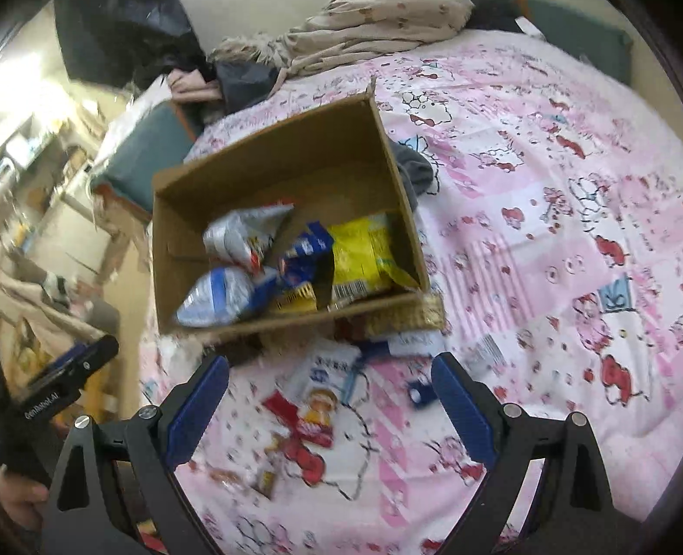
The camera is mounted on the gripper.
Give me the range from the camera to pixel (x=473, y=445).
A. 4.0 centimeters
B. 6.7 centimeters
B. 6.7 centimeters
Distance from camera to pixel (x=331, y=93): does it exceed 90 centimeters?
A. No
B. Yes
A. No
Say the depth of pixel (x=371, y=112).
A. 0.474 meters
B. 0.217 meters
B. 0.217 meters
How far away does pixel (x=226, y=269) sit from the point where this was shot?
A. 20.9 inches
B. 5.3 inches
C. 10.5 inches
C. 10.5 inches
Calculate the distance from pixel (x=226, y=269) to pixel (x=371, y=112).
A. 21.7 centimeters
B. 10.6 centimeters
A. 21.7 centimeters
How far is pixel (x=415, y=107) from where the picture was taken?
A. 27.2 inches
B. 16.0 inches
B. 16.0 inches
